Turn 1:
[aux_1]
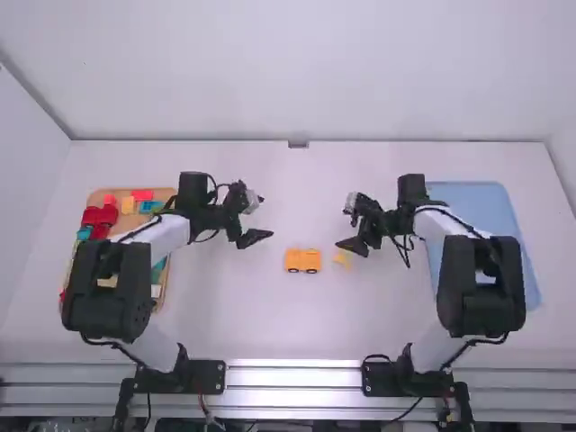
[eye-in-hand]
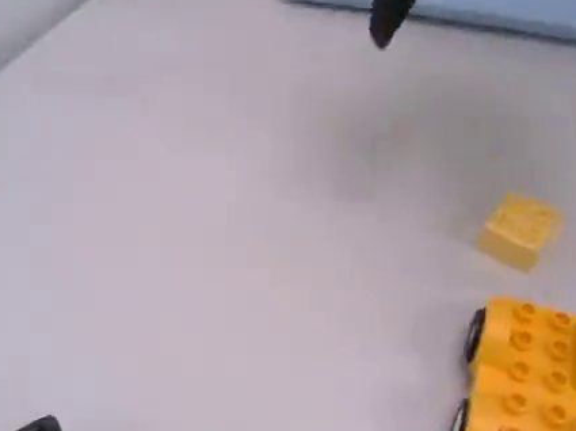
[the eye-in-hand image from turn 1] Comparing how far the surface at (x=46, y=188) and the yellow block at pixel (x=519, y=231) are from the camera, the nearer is the yellow block at pixel (x=519, y=231).
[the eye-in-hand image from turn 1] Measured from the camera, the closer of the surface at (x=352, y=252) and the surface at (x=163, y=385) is the surface at (x=163, y=385).
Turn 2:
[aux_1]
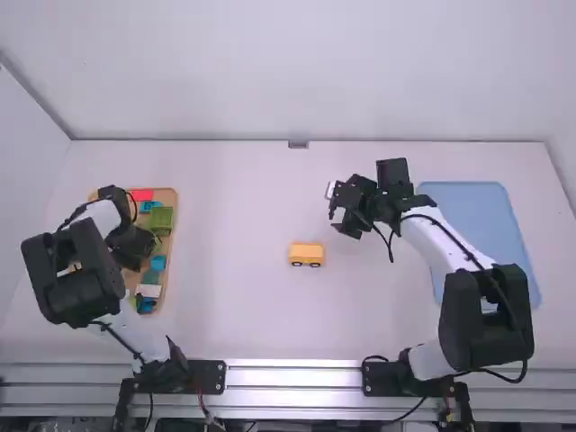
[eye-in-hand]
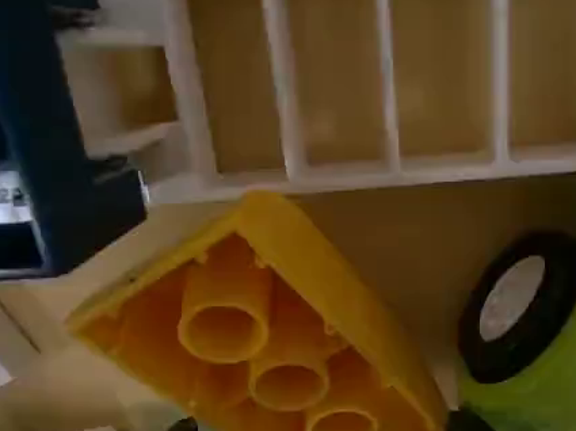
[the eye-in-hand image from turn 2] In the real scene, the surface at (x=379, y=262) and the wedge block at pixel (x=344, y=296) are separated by 23 mm, point to point.
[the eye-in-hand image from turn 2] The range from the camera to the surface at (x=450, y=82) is 91 mm.
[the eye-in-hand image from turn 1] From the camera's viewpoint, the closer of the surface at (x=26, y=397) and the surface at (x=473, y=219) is the surface at (x=26, y=397).
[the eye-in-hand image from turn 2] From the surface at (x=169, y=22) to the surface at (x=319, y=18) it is 25 mm.
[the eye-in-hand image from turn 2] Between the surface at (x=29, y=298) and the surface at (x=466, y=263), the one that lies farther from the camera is the surface at (x=29, y=298).
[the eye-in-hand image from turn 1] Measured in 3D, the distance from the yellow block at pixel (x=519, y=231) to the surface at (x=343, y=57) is 226 mm.
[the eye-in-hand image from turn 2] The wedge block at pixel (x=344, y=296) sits 82 mm from the camera.
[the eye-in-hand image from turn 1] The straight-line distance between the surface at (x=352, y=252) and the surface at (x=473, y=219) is 79 mm.
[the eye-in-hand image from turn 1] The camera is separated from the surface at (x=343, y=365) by 252 mm.
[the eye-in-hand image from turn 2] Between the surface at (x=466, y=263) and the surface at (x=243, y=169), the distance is 47 mm.
